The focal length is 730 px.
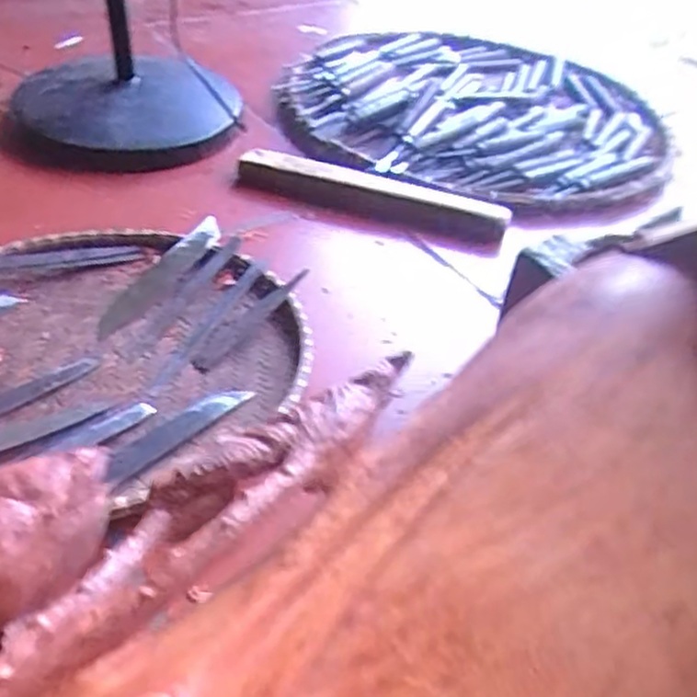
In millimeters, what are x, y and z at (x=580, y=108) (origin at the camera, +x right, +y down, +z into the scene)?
(321, -331, 1013)

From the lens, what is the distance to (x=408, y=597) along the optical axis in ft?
0.672

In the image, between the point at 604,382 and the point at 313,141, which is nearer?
the point at 604,382

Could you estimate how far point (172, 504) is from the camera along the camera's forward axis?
0.244 meters

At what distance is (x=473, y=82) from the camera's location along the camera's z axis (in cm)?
101.2

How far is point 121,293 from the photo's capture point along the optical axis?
2.230ft

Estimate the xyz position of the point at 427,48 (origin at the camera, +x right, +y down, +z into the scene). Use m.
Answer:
(0.114, -0.434, 1.059)

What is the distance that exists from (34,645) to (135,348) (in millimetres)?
451

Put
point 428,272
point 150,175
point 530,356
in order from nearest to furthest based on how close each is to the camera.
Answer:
point 530,356 < point 428,272 < point 150,175

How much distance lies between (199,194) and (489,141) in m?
0.352

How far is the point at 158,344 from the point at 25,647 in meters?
0.458

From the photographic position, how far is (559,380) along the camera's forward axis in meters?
0.241

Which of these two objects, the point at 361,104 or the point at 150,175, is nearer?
the point at 150,175

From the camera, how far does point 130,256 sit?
27.61 inches

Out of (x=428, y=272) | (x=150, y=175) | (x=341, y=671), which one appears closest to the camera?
(x=341, y=671)

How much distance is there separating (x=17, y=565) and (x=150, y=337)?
1.450 ft

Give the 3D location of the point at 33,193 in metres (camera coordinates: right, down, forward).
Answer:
(-0.350, -0.172, 0.815)

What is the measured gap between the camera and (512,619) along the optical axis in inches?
7.88

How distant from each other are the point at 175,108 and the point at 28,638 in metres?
0.778

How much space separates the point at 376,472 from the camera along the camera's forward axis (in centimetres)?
24.9

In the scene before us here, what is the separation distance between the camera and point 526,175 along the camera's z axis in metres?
0.862

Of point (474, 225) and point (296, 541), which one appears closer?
point (296, 541)

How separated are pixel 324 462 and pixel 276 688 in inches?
3.01
